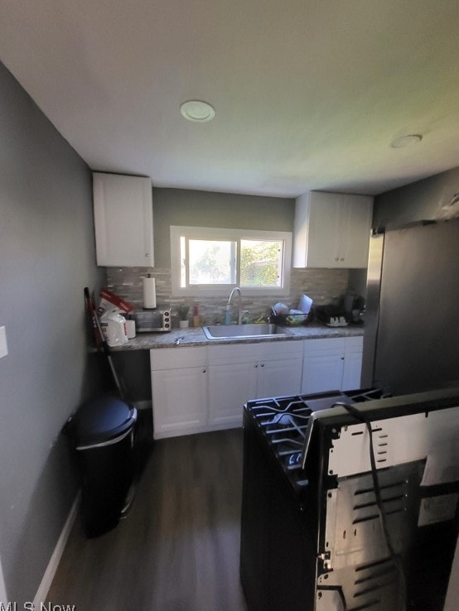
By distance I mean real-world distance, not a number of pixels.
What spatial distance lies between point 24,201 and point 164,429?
1891mm

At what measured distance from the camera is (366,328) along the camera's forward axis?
99 cm

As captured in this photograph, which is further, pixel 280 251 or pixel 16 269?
pixel 280 251

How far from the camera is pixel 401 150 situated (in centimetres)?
169

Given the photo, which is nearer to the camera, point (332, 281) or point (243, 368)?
point (243, 368)

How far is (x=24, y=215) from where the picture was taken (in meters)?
1.13

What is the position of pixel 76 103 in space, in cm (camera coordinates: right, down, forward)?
(-73, -96, 125)

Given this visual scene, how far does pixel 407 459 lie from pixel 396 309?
450 mm

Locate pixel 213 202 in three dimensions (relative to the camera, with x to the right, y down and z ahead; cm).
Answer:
(-16, -105, 262)

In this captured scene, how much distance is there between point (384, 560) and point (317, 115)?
1.75m

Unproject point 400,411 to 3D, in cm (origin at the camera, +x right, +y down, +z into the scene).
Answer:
(40, 25, 59)

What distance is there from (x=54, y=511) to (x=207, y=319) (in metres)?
1.82

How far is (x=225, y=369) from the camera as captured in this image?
2245 mm

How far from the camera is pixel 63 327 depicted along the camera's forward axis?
1.52 metres

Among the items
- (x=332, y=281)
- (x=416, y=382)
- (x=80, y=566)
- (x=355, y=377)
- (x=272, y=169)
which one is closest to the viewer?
(x=416, y=382)

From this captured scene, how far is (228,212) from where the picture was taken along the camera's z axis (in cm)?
267

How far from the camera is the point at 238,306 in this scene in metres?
2.77

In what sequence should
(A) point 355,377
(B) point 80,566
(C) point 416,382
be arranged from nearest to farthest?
1. (C) point 416,382
2. (B) point 80,566
3. (A) point 355,377

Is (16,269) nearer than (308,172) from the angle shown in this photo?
Yes

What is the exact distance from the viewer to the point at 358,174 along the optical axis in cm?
209

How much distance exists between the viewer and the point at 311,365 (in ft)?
7.96

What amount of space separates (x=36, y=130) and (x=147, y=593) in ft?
7.41

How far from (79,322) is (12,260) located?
2.73 ft
